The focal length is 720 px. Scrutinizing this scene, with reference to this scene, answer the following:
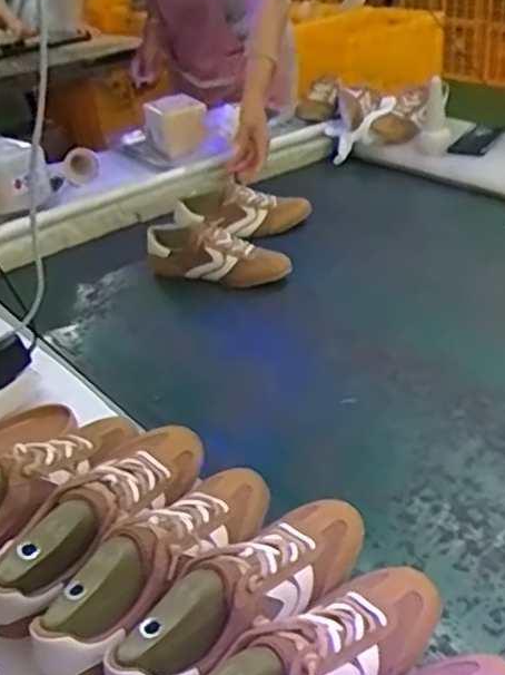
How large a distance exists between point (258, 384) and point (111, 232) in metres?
0.654

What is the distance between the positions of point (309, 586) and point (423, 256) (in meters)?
0.860

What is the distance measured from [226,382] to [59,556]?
0.399m

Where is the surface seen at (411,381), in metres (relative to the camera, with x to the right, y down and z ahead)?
(0.208, 0.058, 0.937)

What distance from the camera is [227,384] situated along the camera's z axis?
0.929 metres

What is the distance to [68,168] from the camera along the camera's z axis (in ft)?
5.115

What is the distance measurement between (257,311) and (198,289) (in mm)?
160

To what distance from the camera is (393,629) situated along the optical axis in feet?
1.629

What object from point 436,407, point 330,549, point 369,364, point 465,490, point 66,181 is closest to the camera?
point 330,549

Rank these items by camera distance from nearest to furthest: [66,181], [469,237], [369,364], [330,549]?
[330,549] → [369,364] → [469,237] → [66,181]

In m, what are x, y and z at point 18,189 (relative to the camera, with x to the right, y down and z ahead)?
(-0.414, -0.260, 1.313)

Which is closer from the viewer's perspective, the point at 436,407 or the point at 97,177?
the point at 436,407

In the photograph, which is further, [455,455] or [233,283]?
[233,283]

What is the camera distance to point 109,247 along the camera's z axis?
1.437 meters

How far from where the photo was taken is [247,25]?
65.88 inches

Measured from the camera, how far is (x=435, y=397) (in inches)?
35.05

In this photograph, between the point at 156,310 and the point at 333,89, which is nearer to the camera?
the point at 156,310

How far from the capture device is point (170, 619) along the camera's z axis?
1.599 feet

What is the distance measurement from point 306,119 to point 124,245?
593mm

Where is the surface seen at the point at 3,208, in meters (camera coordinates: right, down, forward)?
(-0.454, -0.234, 1.356)

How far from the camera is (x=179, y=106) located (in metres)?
1.617

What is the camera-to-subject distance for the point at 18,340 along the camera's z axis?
839 millimetres

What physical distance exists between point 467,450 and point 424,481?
7.8 centimetres
